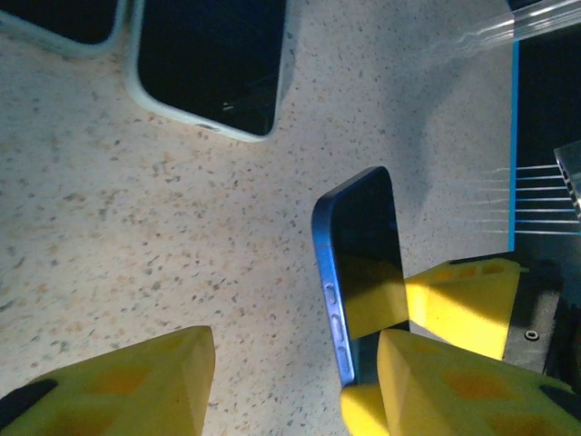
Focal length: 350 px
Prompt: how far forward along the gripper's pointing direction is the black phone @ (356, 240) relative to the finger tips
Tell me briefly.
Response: Around 52 mm to go.

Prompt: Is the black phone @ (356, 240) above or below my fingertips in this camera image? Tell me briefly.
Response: In the camera image, the black phone @ (356, 240) is above the fingertips.

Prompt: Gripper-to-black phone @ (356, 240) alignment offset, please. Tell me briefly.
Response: The move is 24 mm right and 2 mm up.

